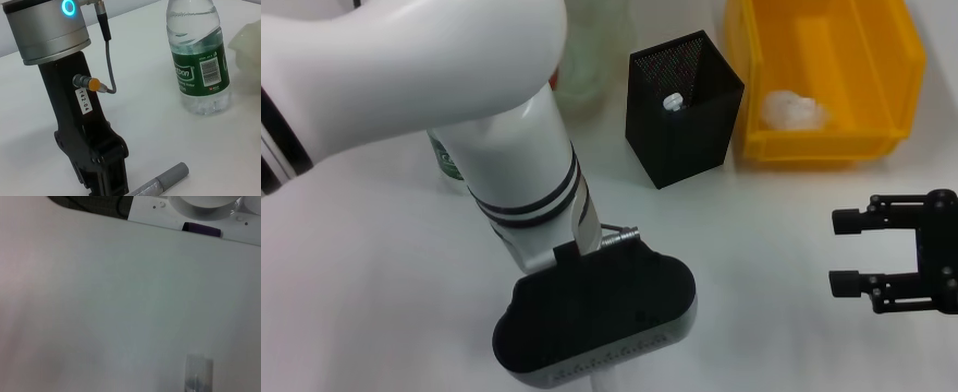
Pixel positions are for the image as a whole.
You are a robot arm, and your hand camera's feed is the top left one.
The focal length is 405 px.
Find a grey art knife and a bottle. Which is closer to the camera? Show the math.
Grey art knife: pixel (157, 185), depth: about 38.0 cm
Bottle: pixel (195, 52), depth: about 44.8 cm
Depths: 38.0 < 44.8
Answer: grey art knife
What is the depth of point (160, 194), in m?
0.382
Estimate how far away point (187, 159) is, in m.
0.418
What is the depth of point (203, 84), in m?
0.462
